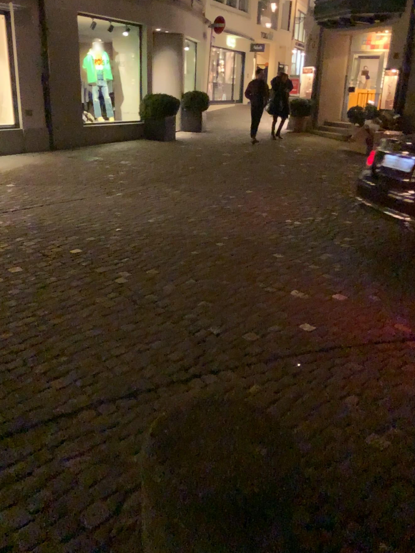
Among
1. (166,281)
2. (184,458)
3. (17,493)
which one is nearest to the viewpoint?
(184,458)

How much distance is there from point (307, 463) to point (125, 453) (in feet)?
2.44

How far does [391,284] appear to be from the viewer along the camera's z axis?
4.00m

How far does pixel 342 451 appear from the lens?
6.89 feet

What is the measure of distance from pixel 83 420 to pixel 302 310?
1.79m

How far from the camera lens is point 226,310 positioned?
3.43 m

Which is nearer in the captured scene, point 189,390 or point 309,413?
point 309,413

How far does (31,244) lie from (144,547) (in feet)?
11.4

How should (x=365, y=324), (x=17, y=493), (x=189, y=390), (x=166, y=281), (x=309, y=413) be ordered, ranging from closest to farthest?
(x=17, y=493) → (x=309, y=413) → (x=189, y=390) → (x=365, y=324) → (x=166, y=281)

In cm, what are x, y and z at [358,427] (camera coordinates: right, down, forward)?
(69, 69, 227)

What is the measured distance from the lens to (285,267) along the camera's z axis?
4248 millimetres

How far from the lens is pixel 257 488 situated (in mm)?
1388

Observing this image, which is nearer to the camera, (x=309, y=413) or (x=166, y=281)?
(x=309, y=413)

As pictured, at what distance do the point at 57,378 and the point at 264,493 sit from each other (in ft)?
4.91

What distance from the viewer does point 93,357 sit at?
2.78m

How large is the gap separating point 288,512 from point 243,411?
0.34 metres

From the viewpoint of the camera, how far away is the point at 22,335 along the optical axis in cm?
296

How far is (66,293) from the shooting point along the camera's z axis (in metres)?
3.55

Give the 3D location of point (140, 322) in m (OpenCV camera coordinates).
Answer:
(-0.44, 0.30, 3.21)

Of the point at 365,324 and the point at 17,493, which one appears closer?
the point at 17,493

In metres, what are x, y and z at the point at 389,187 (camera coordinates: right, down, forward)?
(1.65, -0.80, 4.52)

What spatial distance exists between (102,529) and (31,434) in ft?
2.06

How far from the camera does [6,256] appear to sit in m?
4.21
